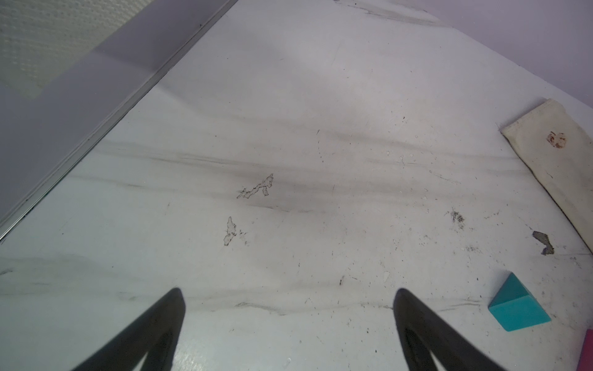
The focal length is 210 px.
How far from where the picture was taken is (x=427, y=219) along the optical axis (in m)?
0.258

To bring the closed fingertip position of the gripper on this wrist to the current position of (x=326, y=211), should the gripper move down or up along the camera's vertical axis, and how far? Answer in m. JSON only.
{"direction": "up", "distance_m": 0.020}

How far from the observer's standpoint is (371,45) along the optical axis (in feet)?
1.080

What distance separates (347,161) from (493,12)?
35.7 cm

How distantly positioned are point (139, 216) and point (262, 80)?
21.3 cm

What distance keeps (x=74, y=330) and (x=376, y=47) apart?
0.481m

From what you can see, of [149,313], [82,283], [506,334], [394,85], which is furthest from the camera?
[394,85]

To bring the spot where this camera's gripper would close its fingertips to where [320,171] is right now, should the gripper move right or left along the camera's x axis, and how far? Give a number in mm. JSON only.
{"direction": "right", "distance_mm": 37}

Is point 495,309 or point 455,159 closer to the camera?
point 495,309

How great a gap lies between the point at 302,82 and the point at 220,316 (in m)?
0.280

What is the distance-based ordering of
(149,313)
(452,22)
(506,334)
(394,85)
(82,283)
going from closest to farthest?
(149,313) → (82,283) → (506,334) → (394,85) → (452,22)

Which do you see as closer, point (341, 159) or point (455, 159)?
point (341, 159)

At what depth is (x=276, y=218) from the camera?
23.5cm

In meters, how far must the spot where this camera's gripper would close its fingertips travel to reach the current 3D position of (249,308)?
0.137

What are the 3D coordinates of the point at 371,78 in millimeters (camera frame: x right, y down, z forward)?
(119, -145, 310)

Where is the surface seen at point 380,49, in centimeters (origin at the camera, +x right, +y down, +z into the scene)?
(14.0, -19.6, 32.9)

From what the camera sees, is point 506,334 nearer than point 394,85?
Yes

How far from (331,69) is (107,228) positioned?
329mm

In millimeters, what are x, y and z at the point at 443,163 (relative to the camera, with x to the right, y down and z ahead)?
(208, -25, 285)

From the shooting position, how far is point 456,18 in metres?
0.365

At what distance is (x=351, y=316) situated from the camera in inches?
8.54

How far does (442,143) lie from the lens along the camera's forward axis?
294mm

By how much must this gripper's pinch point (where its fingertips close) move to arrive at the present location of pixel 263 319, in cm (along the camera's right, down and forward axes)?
(-2.7, 7.5, 11.2)

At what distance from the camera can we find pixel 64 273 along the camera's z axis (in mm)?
196

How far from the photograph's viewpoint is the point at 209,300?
8.06 inches

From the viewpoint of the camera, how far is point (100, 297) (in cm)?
19.4

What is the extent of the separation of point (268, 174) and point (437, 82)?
0.299m
